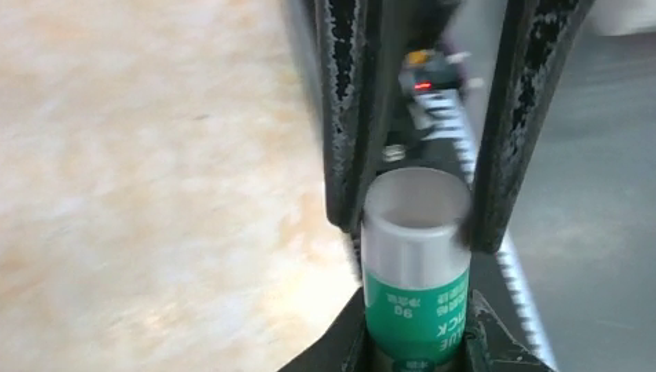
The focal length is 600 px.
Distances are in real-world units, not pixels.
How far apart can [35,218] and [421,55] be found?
1.090ft

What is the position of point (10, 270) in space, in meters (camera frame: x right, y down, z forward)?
(-0.184, 0.051, 0.376)

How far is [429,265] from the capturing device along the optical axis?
9.5 cm

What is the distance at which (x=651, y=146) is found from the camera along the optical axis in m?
0.570

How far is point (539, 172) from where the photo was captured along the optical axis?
514 millimetres

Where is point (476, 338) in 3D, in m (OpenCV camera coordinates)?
(0.028, 0.029, 0.108)

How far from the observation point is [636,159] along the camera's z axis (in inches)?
21.85

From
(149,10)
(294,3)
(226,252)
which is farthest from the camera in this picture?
(294,3)

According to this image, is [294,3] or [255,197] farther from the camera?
[294,3]

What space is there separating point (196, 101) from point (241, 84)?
3.9 centimetres

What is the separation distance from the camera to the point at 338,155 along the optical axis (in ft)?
0.293

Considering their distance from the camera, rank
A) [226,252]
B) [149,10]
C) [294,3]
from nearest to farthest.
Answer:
[226,252] < [149,10] < [294,3]

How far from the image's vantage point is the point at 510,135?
0.271 feet

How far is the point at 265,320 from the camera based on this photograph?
396 millimetres

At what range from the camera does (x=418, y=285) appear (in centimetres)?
9.8

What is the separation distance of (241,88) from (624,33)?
1.393 ft

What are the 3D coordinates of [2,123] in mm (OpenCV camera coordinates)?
(-207, -39, 420)

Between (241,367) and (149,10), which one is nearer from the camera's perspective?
(241,367)

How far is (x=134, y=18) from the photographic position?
487 millimetres

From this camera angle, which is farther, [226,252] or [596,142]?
[596,142]

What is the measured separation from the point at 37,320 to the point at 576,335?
1.222 ft

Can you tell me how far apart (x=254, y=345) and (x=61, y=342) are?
4.29 inches

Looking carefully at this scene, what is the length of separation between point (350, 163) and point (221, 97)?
396 millimetres
